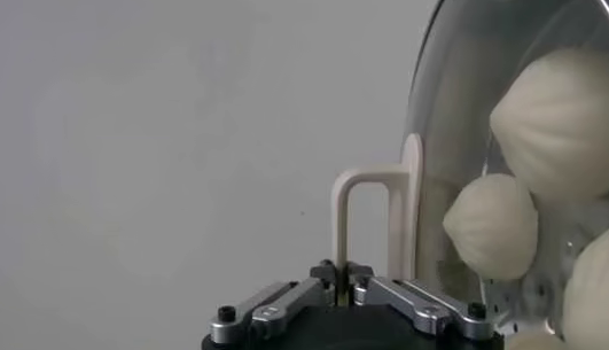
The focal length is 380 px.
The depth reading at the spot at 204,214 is fifty-six centimetres.
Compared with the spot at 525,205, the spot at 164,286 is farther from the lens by thirty-five centimetres.
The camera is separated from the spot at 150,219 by fifty-seven centimetres.
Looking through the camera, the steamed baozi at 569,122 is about sixteen centimetres away.
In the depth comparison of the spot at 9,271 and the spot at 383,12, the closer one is the spot at 383,12.
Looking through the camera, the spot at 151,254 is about fifty-eight centimetres away.
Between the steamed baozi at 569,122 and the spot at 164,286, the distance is fifty-seven centimetres.
